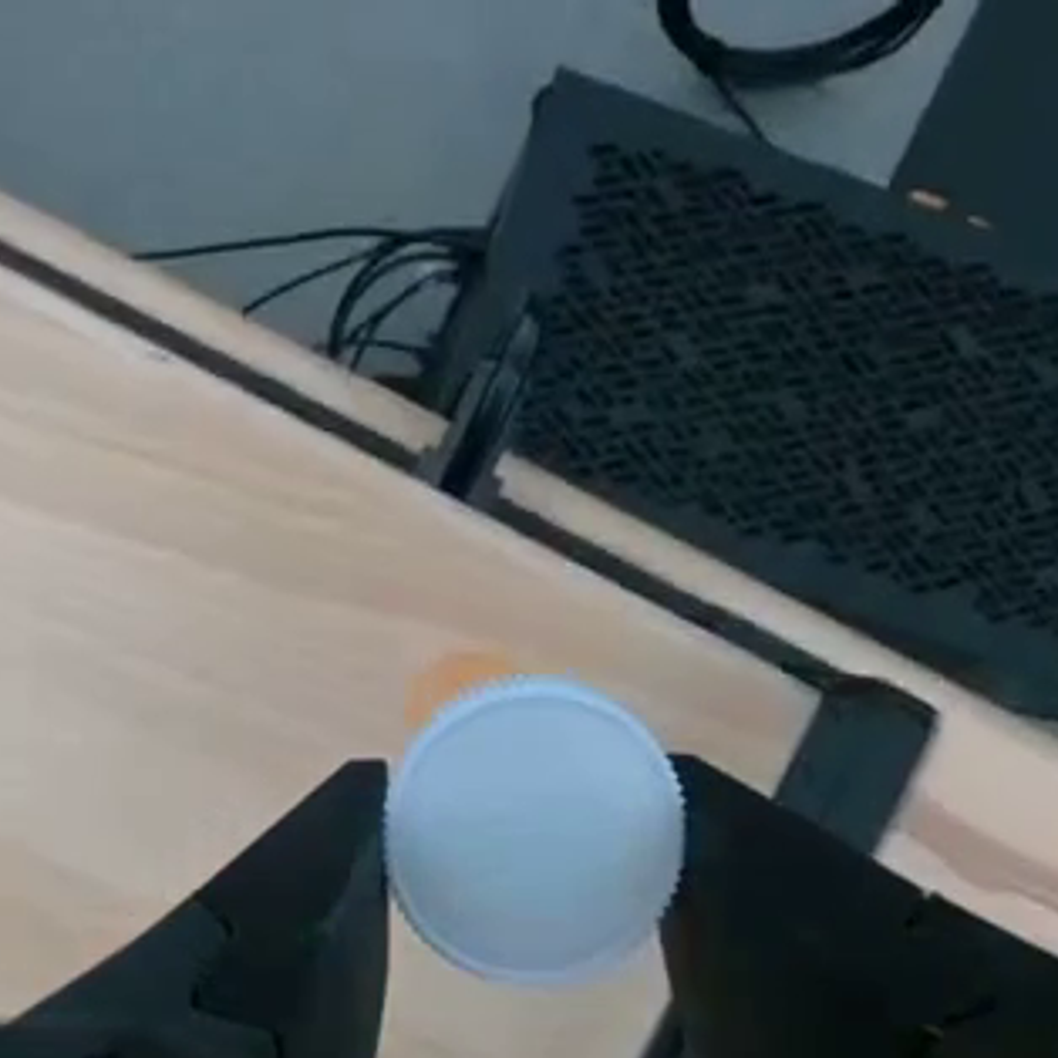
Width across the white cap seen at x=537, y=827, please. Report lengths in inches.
1.0
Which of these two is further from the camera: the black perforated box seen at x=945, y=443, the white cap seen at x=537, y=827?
black perforated box
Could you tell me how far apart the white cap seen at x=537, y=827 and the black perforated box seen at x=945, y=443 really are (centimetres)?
65.6
